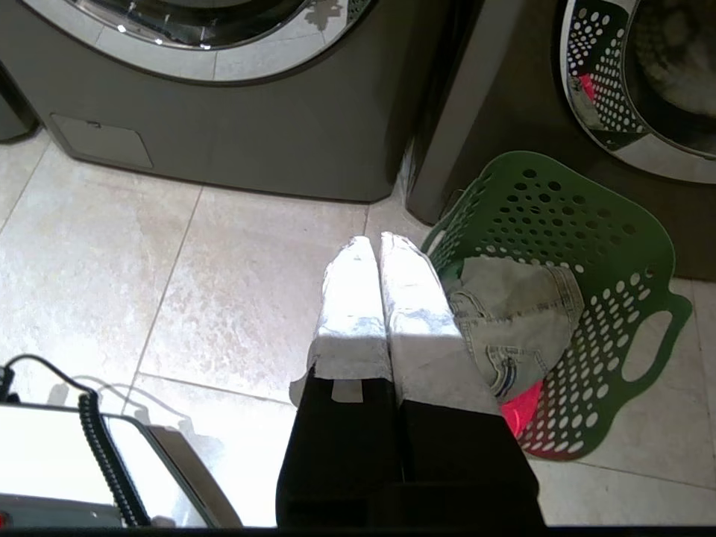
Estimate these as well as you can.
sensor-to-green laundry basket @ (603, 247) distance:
75.4 cm.
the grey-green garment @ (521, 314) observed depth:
77.2 cm.
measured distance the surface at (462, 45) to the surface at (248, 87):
31.1 cm.
